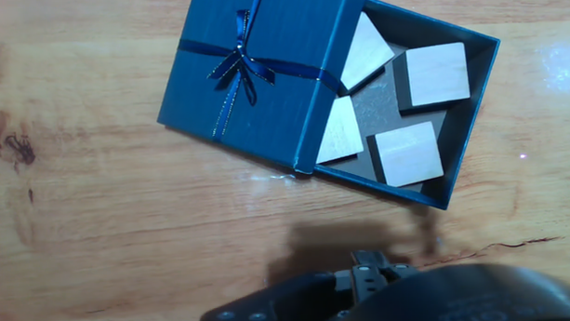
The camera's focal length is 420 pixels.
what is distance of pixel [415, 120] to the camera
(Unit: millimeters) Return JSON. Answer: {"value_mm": 409}
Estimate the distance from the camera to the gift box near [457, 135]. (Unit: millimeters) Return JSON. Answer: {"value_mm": 364}
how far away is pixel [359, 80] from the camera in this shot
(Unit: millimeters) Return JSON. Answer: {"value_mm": 362}
